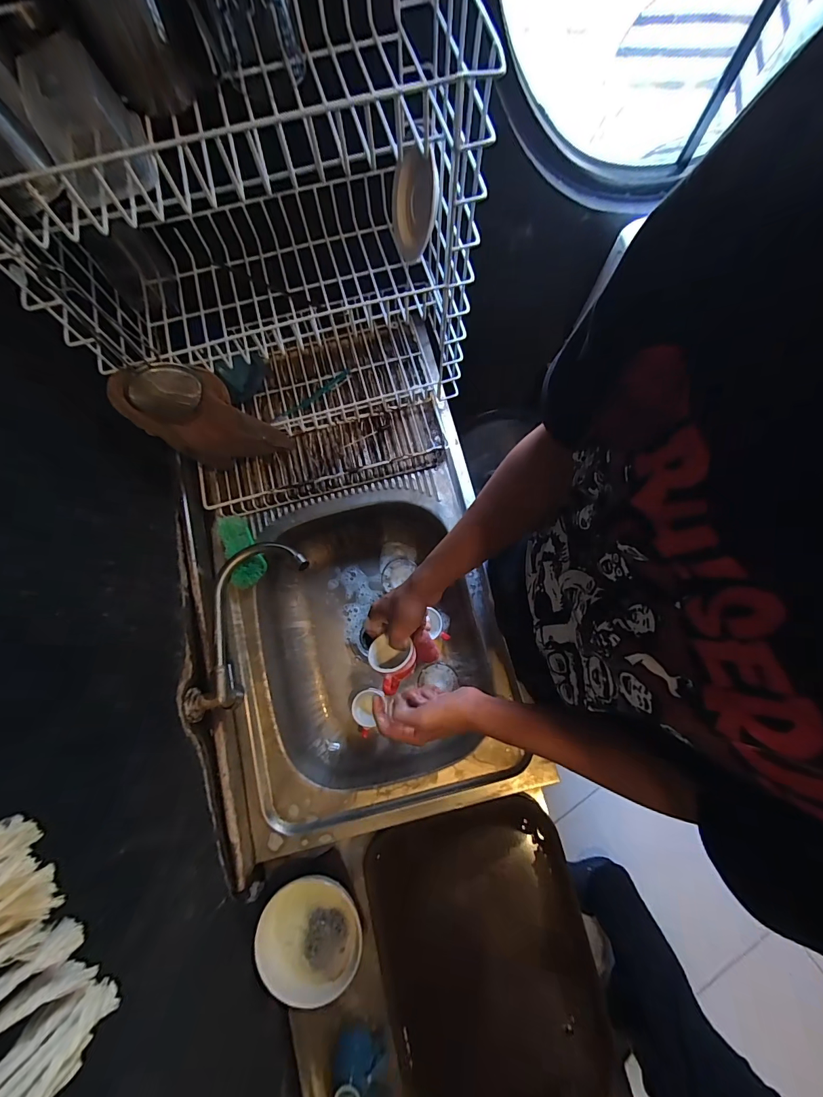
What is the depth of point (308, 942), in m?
0.557
